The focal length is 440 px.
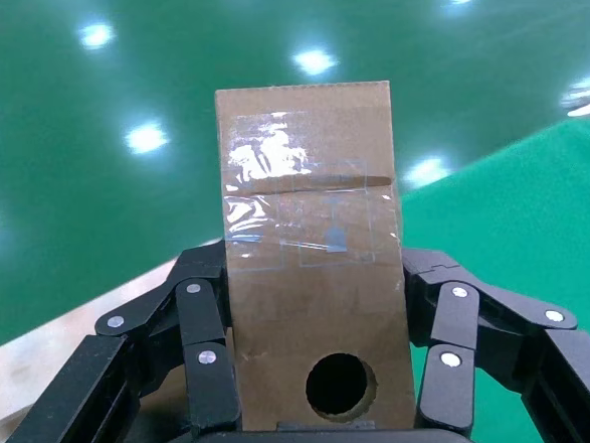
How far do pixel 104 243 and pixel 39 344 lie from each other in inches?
6.29

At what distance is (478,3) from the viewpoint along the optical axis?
0.764 meters

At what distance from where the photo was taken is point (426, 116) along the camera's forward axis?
694 mm

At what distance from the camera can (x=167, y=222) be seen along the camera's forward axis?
2.092 ft

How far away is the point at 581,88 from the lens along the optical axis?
0.689m

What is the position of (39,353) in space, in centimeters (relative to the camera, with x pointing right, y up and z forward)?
(-32.7, -16.9, 53.8)

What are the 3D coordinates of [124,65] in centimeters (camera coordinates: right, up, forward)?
(-29.6, 26.9, 74.2)

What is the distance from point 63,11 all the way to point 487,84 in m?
0.764

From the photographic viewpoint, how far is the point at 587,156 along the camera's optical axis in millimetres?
640

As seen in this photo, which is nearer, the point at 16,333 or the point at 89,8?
the point at 16,333

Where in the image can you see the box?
(307,209)

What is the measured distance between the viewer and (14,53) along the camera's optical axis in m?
0.764

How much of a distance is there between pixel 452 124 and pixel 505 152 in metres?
0.088

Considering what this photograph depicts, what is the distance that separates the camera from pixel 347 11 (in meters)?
0.778

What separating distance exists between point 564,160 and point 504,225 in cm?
13.8

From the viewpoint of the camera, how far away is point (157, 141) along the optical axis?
68.5 centimetres
